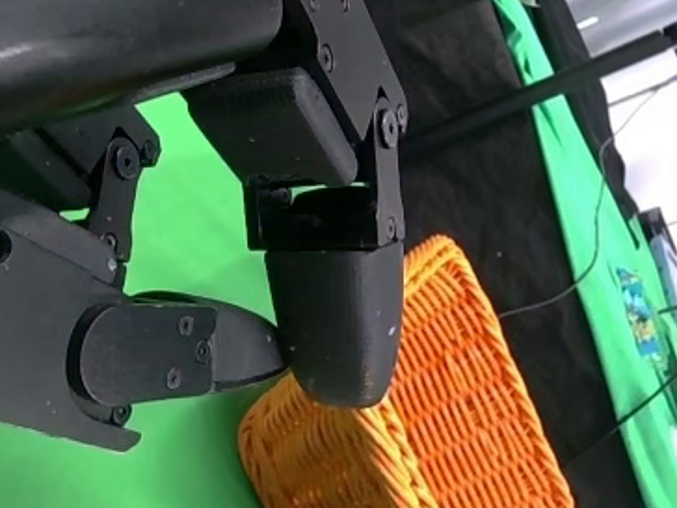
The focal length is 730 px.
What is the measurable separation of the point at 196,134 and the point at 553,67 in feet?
2.765

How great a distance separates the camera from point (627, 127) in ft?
6.197

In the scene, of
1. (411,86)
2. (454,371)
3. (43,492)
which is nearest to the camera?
(43,492)

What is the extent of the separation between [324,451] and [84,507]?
0.326ft

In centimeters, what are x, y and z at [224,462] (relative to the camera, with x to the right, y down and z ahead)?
(-5.1, 9.2, 32.3)

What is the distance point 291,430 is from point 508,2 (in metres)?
0.737

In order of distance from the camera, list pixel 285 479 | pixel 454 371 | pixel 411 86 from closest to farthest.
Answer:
1. pixel 285 479
2. pixel 454 371
3. pixel 411 86

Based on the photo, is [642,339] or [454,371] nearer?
[454,371]

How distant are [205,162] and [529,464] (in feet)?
0.855

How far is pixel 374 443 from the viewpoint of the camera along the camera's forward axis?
27.6 centimetres

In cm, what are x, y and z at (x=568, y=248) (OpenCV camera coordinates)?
(27.0, -0.7, 88.1)

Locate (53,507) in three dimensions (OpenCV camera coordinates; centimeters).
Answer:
(-9.4, 8.3, 23.6)

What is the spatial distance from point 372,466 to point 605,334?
0.689 metres

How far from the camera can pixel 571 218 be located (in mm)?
892

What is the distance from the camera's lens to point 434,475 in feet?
1.451

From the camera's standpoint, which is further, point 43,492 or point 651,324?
point 651,324

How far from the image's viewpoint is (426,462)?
44.2 cm

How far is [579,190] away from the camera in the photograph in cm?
93.0

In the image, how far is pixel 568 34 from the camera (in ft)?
4.011

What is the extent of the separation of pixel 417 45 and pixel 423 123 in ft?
0.306

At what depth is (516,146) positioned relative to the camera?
879mm

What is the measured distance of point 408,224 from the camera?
3.104 feet

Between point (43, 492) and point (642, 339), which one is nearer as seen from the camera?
point (43, 492)
